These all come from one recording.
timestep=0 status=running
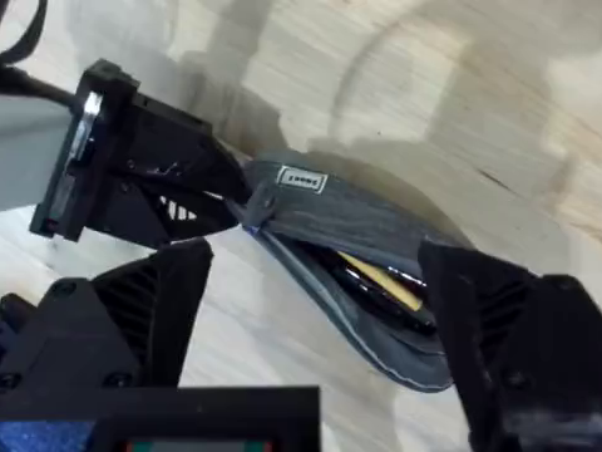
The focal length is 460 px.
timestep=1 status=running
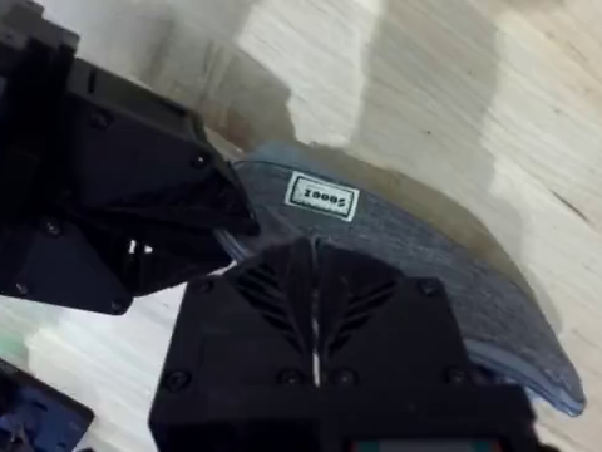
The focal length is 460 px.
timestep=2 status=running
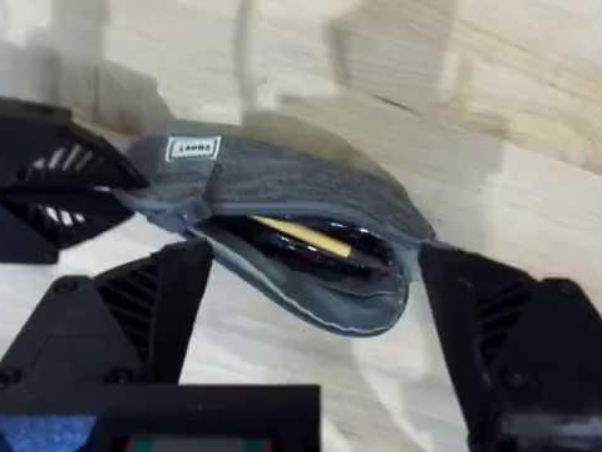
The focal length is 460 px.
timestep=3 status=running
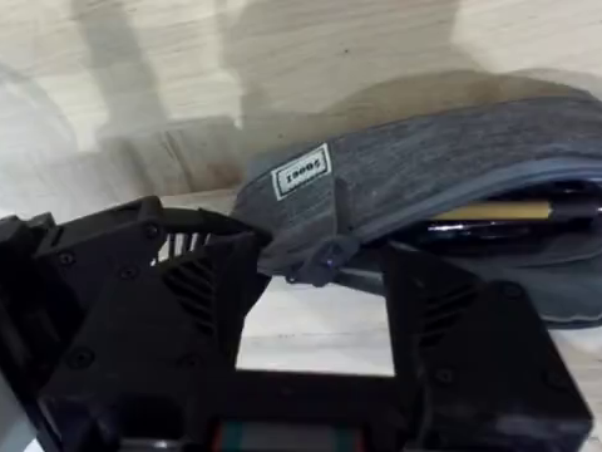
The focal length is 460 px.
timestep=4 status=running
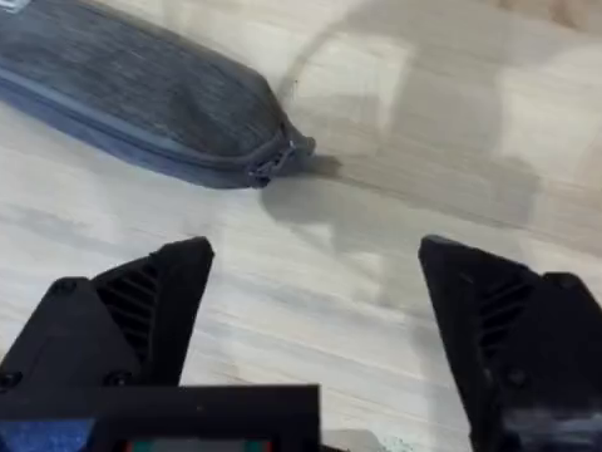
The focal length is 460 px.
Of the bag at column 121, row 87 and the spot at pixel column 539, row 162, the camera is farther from the spot at pixel column 539, row 162.
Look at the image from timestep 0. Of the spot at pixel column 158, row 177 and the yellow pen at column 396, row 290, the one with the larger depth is the yellow pen at column 396, row 290.
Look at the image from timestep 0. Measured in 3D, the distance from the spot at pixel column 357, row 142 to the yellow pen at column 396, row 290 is 4.8 in.
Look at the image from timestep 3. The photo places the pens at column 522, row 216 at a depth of 9.3 in.
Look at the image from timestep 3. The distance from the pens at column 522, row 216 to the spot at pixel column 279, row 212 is 5.0 in.
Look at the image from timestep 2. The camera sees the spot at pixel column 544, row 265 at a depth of 14.9 in.
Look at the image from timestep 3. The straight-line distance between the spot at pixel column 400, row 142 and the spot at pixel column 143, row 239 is 5.0 in.
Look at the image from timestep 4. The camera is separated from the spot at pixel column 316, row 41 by 11.9 in.
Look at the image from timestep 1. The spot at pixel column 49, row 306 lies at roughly 14.4 in from the camera.
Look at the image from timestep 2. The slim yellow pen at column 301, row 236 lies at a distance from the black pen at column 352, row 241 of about 1.6 in.
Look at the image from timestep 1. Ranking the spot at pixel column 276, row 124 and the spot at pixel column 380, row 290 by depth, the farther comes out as the spot at pixel column 276, row 124.
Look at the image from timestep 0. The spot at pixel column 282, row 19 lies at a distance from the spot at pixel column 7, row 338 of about 18.7 in.
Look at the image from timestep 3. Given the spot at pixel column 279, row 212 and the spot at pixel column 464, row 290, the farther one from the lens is the spot at pixel column 279, row 212.
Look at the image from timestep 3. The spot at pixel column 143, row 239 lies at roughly 8.2 in from the camera.
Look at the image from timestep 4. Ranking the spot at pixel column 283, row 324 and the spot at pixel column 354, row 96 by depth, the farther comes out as the spot at pixel column 283, row 324.
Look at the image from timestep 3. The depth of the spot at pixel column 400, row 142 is 8.6 in.
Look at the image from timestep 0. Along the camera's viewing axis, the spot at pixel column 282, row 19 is 13.9 in out.
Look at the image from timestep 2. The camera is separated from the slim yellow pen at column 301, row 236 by 13.4 in.
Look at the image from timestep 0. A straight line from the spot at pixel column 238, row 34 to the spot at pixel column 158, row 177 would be 5.8 in long.
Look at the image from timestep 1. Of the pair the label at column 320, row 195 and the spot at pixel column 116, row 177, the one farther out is the label at column 320, row 195.
